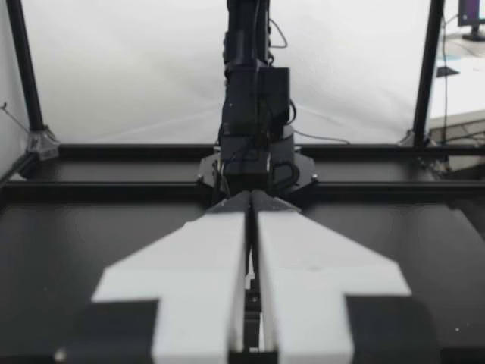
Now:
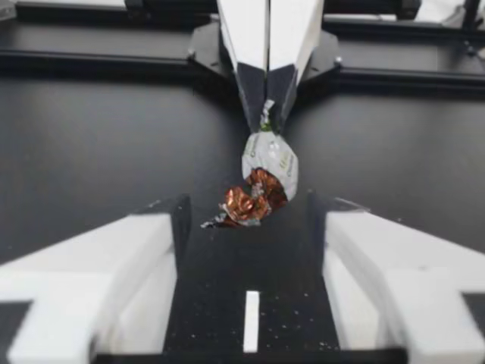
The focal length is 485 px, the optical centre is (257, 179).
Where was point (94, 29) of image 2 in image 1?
[120, 163]
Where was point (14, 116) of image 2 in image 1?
[63, 231]
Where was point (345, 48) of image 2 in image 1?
[321, 167]
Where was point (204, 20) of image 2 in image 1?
[209, 151]
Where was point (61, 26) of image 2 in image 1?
[94, 161]
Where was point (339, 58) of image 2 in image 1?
[315, 175]
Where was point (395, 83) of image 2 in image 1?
[362, 192]
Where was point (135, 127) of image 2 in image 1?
[158, 235]
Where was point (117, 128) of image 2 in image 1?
[144, 236]
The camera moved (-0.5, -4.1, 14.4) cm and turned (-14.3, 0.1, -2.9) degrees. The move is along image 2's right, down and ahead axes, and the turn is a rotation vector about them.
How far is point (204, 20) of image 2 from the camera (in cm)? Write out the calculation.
Match in image 1: (209, 151)
Lens distortion: small
Without the rotation = (209, 151) rotated by (14.3, -0.1, 2.9) degrees = (211, 23)
Disparity in x = 211 − 204 = 7 px, too small to triangulate
Depth ≈ 74.4 cm
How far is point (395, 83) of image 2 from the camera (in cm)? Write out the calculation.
Match in image 1: (362, 192)
Lens distortion: small
Without the rotation = (362, 192) rotated by (14.3, -0.1, 2.9) degrees = (366, 75)
Disparity in x = 366 − 395 = -29 px
Pixels from centre = 366 − 257 = 109 px
Depth = (focal length × move right − pixels from centre × move ahead) / disparity = (485 × (-0.5) − 109 × 14.4) / (-29) = (-242.5 − 1569.6) / (-29) = -1812.1 / (-29) = 62.5 cm
